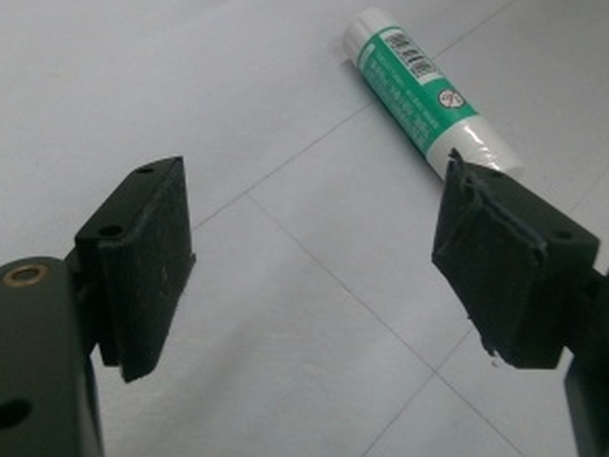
depth reading for pixel x=470, y=428: 138 mm.
depth reading for pixel x=399, y=40: 190 mm.
depth reading for pixel x=9, y=316: 64 mm.
pixel x=322, y=161 camera depth: 186 mm.
measured depth of pixel x=428, y=270: 165 mm.
Euclidean distance pixel x=428, y=270 to pixel x=399, y=40: 96 mm.
measured depth of pixel x=284, y=234: 167 mm.
